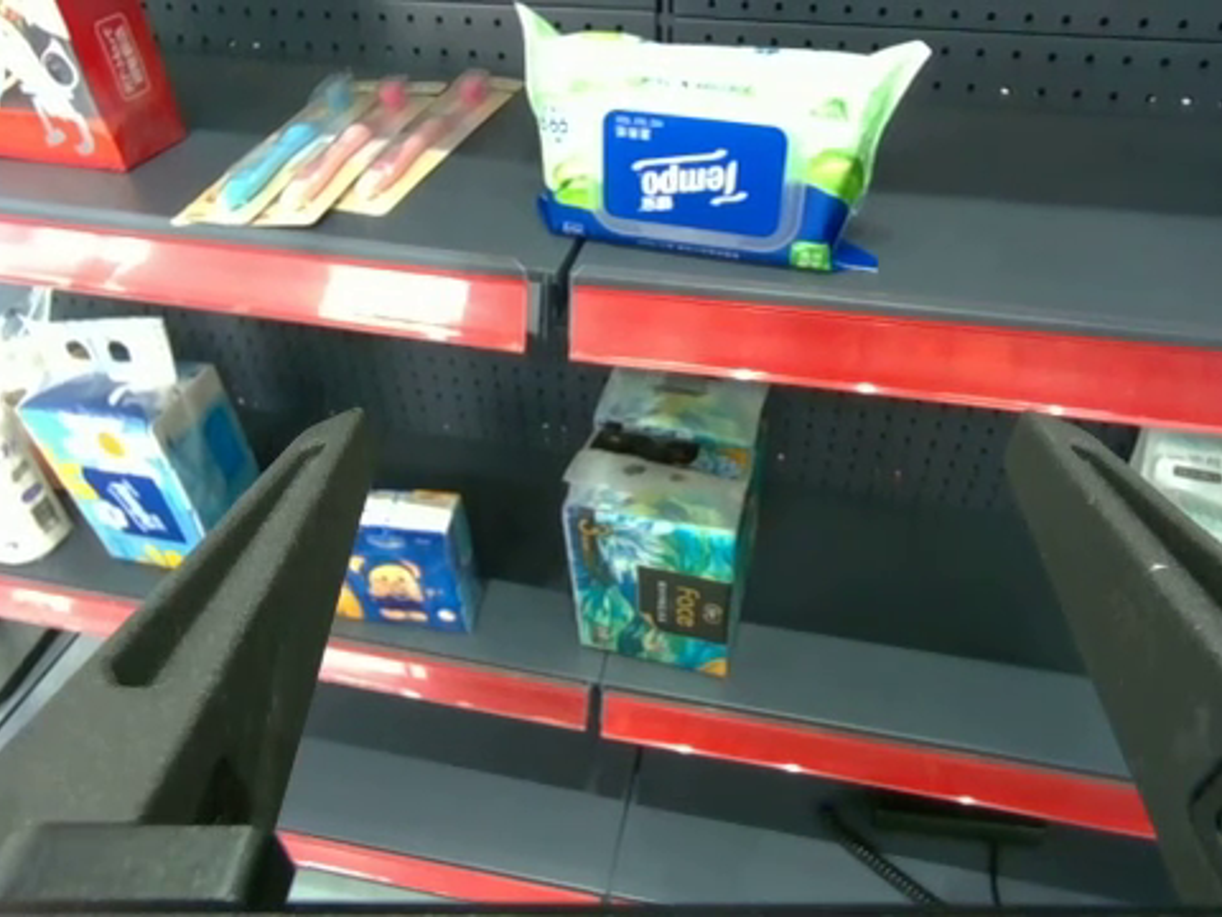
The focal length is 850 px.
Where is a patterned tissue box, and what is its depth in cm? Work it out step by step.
Location: (665, 520)
Edges: (565, 509), (749, 531)
Size in the image = sqrt((749 - 565)**2 + (531 - 509)**2) = 185 px
Real size ~ 13.5 cm
Distance = focal length * real size / size in the image = 850 * 13.5 / 185 = 62.0 cm
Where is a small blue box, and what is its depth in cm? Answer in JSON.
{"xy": [411, 561], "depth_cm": 68.0}
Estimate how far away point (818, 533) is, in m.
0.845
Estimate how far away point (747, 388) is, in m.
0.710
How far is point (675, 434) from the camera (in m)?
0.666
